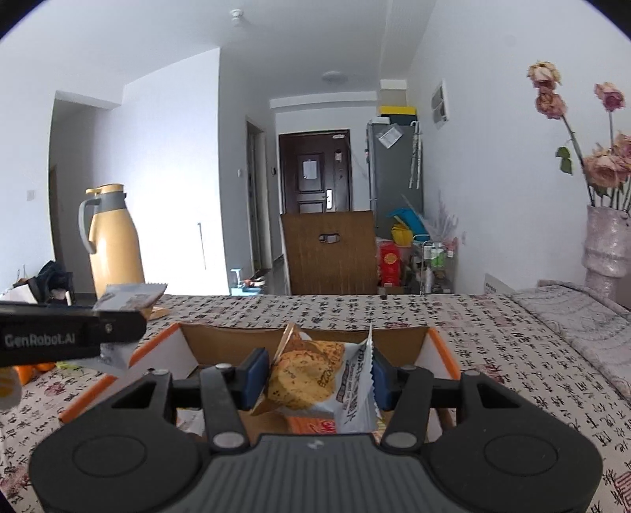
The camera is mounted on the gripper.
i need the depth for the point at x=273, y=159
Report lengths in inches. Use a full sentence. From the viewpoint of this photo, the point at x=273, y=159 is 170.4 in away.
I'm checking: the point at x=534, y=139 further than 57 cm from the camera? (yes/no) Yes
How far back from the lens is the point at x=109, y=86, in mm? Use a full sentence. Looking through the camera, the point at x=109, y=86 is about 2121 mm away.
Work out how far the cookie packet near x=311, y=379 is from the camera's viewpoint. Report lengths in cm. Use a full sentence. In this image, the depth of the cookie packet near x=311, y=379 is roughly 12.4 cm.
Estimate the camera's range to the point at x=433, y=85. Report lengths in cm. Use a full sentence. The distance from the camera to the point at x=433, y=85 is 190.8 cm.
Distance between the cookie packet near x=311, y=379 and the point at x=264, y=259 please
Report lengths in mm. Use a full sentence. Going straight from the cookie packet near x=311, y=379 to the point at x=264, y=259 covers 4041 mm.
